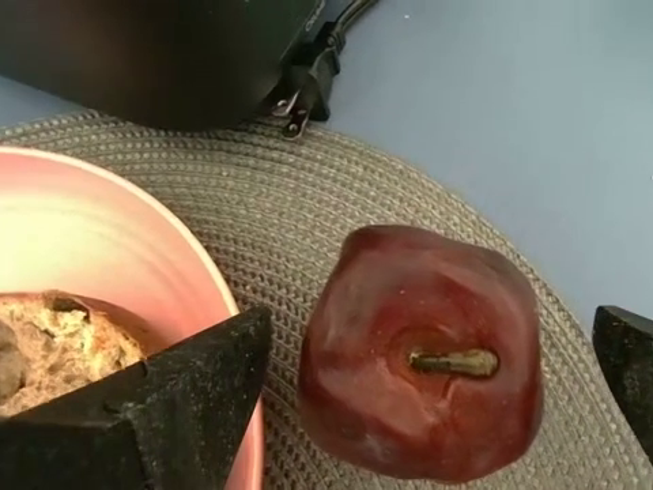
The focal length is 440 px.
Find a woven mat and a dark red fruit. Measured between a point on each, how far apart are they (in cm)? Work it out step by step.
Woven mat: pixel (291, 204), depth ≈ 17.1 cm
Dark red fruit: pixel (419, 357), depth ≈ 8.9 cm
Offset across the image ≈ 5.9 cm
Depth offset = 17.1 − 8.9 = 8.2 cm
Straight-line distance = √(offset across the image² + depth offset²) = √(5.9² + 8.2²) = 10.1 cm
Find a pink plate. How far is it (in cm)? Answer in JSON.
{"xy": [74, 245], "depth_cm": 16.0}
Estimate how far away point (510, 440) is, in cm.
8.8
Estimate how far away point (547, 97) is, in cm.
18.9
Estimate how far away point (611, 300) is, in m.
0.164
